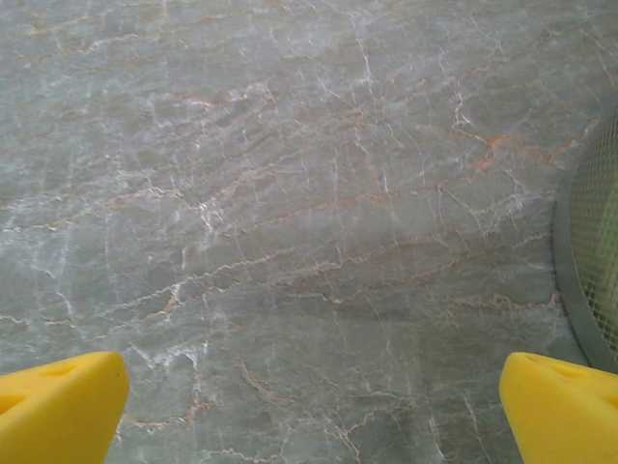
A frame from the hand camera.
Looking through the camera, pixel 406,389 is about 0.144 meters away.
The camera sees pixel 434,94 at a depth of 0.210 meters.
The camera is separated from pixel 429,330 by 0.153 meters.
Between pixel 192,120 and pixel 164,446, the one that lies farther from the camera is pixel 192,120.
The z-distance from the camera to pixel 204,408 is 0.151 meters.
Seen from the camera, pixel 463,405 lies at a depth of 0.139 meters.
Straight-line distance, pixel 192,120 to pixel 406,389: 0.186 meters.
